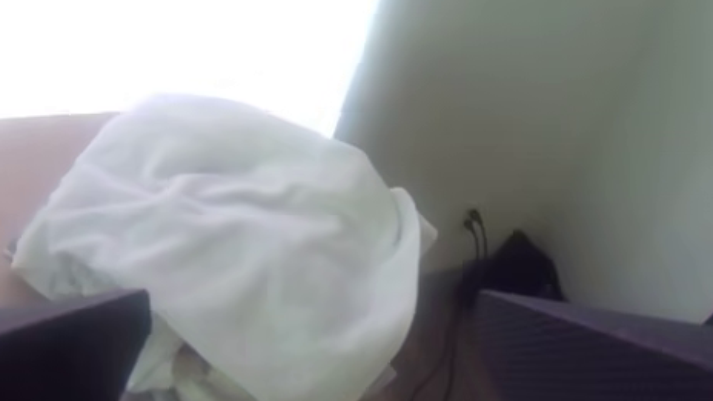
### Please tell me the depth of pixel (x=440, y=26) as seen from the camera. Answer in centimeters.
The camera is 98 centimeters from pixel (x=440, y=26).

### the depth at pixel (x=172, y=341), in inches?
Around 11 inches.

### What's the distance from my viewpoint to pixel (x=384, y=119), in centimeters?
Its depth is about 109 centimeters.

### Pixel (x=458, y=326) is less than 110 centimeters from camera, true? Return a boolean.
False

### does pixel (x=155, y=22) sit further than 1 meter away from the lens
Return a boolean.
False

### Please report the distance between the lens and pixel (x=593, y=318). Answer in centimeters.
Looks like 7 centimeters.

